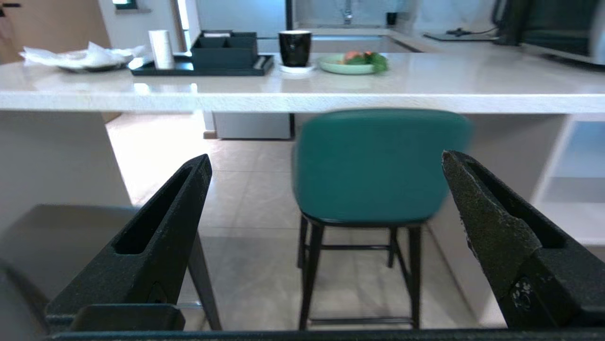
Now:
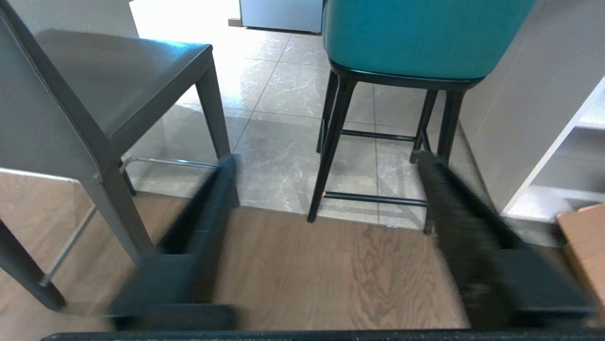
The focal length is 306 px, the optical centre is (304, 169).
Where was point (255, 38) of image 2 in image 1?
[229, 148]
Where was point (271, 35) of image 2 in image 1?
[244, 144]
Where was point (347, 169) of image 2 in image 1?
[328, 283]
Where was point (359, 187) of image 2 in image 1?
[342, 303]
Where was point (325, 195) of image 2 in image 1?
[310, 322]
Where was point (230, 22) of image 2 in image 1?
[205, 135]
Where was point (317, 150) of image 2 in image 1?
[298, 266]
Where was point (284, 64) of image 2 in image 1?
[258, 173]
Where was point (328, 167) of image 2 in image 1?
[310, 294]
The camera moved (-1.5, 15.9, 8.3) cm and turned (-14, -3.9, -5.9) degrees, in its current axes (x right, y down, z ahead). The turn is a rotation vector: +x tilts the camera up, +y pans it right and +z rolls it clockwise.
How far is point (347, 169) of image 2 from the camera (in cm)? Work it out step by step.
Match in image 1: (328, 283)
Lens distortion: small
With the camera's turn undone = (328, 283) rotated by (14, 3.9, 5.9) degrees = (340, 207)
Parallax in y = 207 − 169 = 38 px
Pixels from centre = 207 − 169 = 38 px
Depth = (focal length × move down − pixels from centre × move ahead) / parallax = (306 × 15.9 − 38 × 8.3) / 38 = (4865.4 − 315.4) / 38 = 4550 / 38 = 119.7 cm
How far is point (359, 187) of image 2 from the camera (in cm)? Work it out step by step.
Match in image 1: (342, 303)
Lens distortion: small
With the camera's turn undone = (342, 303) rotated by (14, 3.9, 5.9) degrees = (350, 226)
Parallax in y = 226 − 187 = 39 px
Pixels from centre = 226 − 169 = 57 px
Depth = (focal length × move down − pixels from centre × move ahead) / parallax = (306 × 15.9 − 57 × 8.3) / 39 = (4865.4 − 473.1) / 39 = 4392.3 / 39 = 112.6 cm
